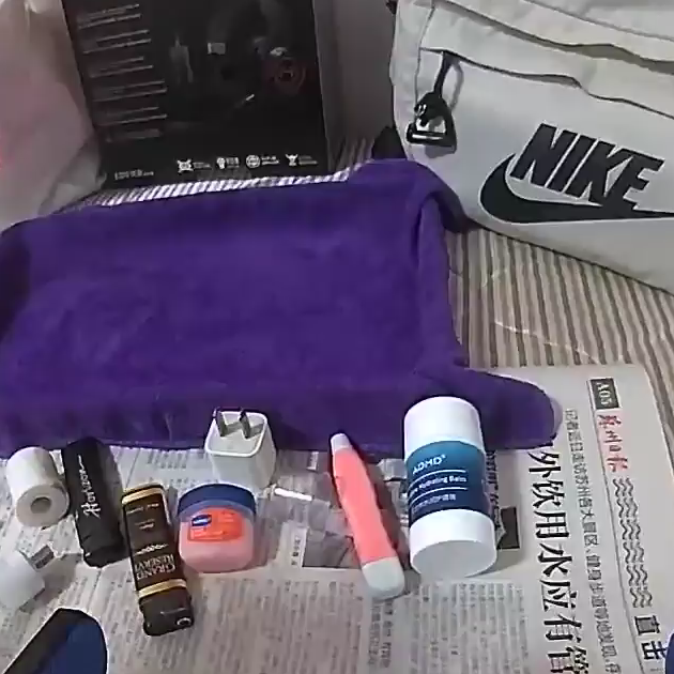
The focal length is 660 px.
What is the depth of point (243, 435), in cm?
30.4
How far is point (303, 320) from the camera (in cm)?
39.3
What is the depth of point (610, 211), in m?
0.38
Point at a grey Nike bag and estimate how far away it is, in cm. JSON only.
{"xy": [669, 127], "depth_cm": 33.7}
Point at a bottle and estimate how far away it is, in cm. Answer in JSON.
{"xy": [455, 542], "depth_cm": 25.7}
